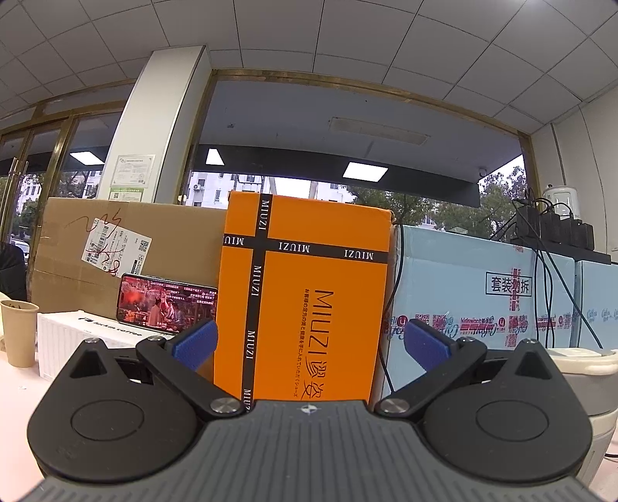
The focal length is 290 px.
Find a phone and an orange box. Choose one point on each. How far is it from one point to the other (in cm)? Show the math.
Phone: pixel (166, 304), depth: about 37.0 cm
Orange box: pixel (304, 301), depth: about 34.0 cm
Offset in the image plane: about 19.7 cm
Depth offset = 37.0 - 34.0 = 3.0 cm
Total distance = sqrt(offset in the image plane^2 + depth offset^2) = sqrt(19.7^2 + 3.0^2) = 19.9 cm
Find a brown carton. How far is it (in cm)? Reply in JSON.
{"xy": [115, 251], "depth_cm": 38.8}
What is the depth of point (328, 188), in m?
3.84
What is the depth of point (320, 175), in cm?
381.1
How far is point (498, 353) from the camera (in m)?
0.08
